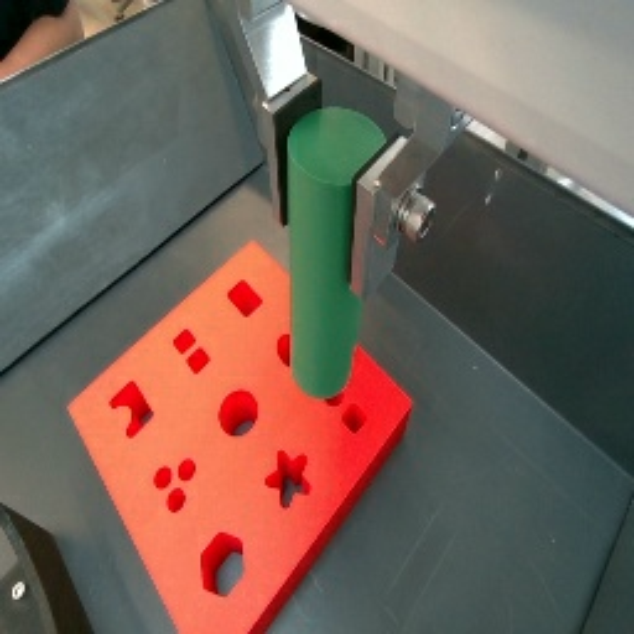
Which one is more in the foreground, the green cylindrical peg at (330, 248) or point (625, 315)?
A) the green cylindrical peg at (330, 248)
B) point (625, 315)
A
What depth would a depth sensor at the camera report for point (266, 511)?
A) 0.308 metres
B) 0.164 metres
A
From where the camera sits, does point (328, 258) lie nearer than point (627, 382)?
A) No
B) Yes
B
